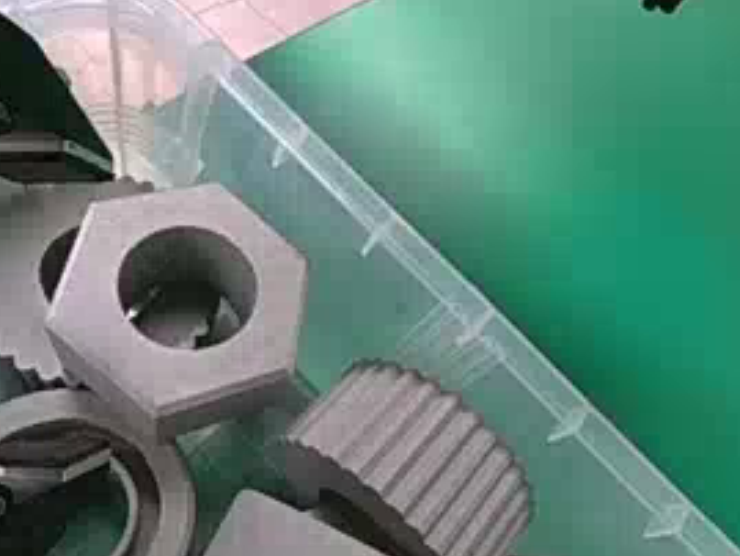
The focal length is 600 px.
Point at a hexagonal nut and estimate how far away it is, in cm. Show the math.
Position in the image: (180, 243)
Edge pixels: (80, 226), (283, 390)
Size in the image = √((283 - 80)² + (390 - 226)²) = 261 px
True size ≈ 9.5 cm
Depth = focal length × true size / size in the image = 600 × 9.5 / 261 = 21.8 cm
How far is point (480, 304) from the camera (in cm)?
20.8
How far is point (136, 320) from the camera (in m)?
0.258
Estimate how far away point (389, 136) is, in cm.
42.4
